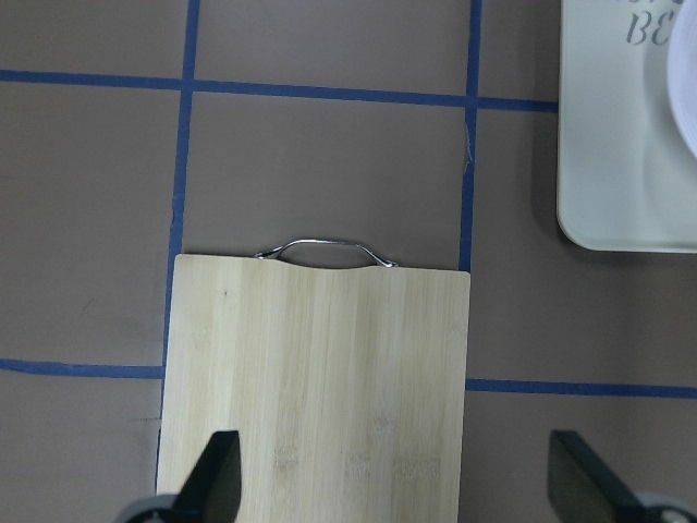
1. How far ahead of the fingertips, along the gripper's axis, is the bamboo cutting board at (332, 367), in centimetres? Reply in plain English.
In the gripper's forward direction, the gap from the tips to the bamboo cutting board at (332, 367) measures 24.4 centimetres.
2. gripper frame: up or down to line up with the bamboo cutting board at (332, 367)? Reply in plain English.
For pointing at the bamboo cutting board at (332, 367), the required vertical shift in the tool frame is down.
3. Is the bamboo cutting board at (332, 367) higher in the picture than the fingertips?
Yes.
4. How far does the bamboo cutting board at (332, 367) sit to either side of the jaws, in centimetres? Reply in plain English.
The lateral offset of the bamboo cutting board at (332, 367) from the gripper fingertips is 3.0 centimetres to the left.
